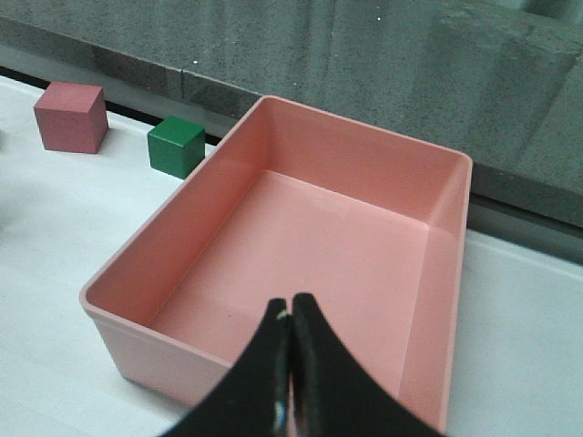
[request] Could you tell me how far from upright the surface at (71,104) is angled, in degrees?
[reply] around 87 degrees
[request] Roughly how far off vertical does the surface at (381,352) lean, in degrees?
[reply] around 89 degrees
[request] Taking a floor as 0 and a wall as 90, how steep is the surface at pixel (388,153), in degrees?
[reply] around 88 degrees
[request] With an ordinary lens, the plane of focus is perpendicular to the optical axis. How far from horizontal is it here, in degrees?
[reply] around 47 degrees
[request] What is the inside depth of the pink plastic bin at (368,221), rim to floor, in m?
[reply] around 0.09 m
